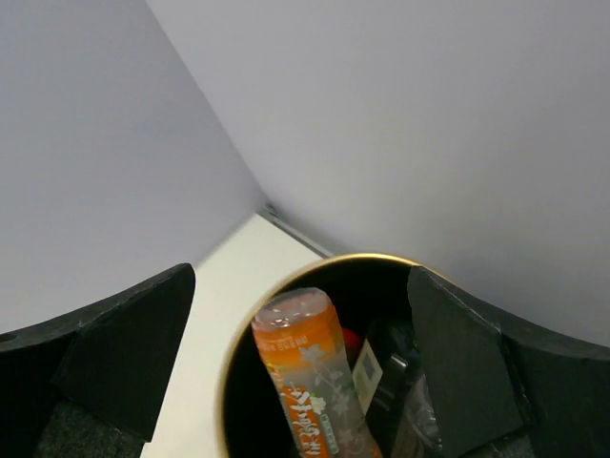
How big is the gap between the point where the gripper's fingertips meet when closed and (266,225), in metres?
0.65

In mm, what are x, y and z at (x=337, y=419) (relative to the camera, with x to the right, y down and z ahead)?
(18, 139, 267)

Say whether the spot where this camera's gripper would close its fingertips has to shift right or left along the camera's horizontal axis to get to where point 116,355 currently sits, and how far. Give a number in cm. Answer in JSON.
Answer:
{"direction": "left", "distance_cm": 4.4}

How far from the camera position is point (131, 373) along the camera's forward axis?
101 mm

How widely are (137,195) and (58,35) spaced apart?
0.25 metres

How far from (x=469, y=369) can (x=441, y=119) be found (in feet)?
0.84

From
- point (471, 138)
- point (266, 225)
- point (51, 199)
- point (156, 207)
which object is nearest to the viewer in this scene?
point (471, 138)

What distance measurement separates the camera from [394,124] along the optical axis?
0.35m

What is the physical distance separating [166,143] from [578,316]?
0.62 metres

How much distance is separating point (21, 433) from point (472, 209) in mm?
361

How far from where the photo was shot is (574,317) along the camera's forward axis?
1.195 ft

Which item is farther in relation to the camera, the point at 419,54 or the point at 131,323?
the point at 419,54

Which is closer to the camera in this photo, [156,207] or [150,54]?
[150,54]

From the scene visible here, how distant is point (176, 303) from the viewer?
0.13 metres

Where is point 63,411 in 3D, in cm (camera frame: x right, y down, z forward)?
(-5.0, 3.7, 7.4)

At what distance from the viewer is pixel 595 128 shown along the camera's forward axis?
0.22m

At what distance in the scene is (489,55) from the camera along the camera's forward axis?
0.778 feet

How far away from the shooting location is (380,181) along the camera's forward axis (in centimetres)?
43.9

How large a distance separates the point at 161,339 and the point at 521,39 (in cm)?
24.5

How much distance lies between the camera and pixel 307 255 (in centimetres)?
70.8

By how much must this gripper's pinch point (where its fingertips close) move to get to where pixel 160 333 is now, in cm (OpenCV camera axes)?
(-4.3, 1.5, -3.0)

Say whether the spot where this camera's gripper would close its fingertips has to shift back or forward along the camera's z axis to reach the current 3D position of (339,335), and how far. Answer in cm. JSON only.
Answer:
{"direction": "forward", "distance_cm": 13.0}

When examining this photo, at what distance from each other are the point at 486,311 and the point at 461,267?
37.8cm

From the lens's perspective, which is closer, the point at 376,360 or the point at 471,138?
the point at 471,138

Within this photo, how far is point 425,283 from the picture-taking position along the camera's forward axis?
12.6cm

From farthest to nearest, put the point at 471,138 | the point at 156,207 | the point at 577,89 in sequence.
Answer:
the point at 156,207
the point at 471,138
the point at 577,89

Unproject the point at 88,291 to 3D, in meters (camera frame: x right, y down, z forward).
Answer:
(-0.398, 0.115, 0.655)
